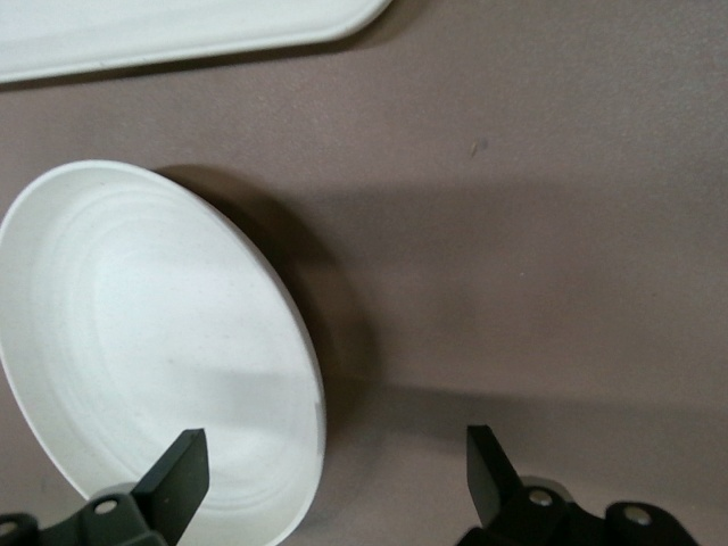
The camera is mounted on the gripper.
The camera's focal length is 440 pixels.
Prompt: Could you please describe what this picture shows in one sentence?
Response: A round white dish and part of another white object with a rounded corner sit on a brownish-grey surface, with two black gripper fingers at the bottom edge.

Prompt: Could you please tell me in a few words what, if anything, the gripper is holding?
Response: Nothing appears to be held.

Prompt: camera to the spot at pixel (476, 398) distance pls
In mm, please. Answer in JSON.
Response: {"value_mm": 171}

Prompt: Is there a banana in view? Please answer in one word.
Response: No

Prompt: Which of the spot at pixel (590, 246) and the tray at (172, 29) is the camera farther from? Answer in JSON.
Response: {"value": "tray at (172, 29)"}

